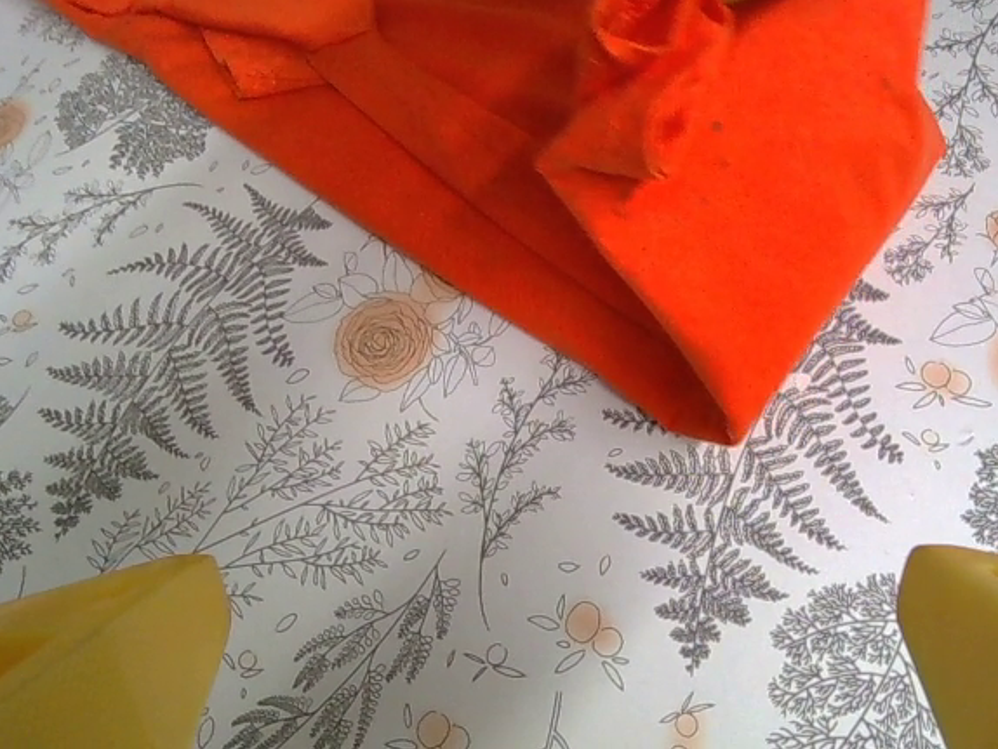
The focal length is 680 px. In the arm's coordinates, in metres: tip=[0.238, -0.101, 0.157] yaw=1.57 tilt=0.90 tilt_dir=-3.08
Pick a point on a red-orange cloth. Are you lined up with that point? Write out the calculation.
Red-orange cloth: pixel (656, 172)
Where the gripper would land if lowered straight down: (599, 626)
Offset right in the image ~ 0.023 m
Offset up in the image ~ 0.105 m
Image right, in the arm's axes = (cos(yaw), sin(yaw)) = (cos(1.57), sin(1.57)) = (0.001, 1.000)
Image up, in the arm's axes = (-sin(yaw), cos(yaw)) = (-1.000, 0.001)
Move = offset right * image right + offset up * image up = 0.023 * (0.001, 1.000) + 0.105 * (-1.000, 0.001) = (-0.105, 0.023) m
Goal = tip + move = (0.238, -0.101) + (-0.105, 0.023) = (0.133, -0.078) m
Length of the move = sqrt((-0.105)**2 + 0.023**2) = 0.107 m
Lined up (within 0.02 m)? 0.107 >= 0.02, so no
